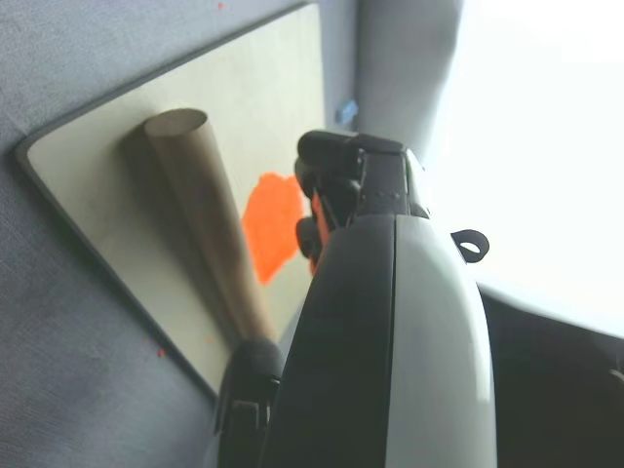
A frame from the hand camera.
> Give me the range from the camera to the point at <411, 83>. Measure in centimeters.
About 34.2 cm.
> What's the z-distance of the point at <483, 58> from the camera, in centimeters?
It's about 31.0 cm away.
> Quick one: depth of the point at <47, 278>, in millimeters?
Maybe 119 mm.
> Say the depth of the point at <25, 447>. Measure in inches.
About 5.1 in.
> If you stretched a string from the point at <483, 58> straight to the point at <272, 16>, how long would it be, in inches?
About 8.7 in, straight-line.
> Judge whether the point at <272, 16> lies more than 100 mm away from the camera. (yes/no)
Yes
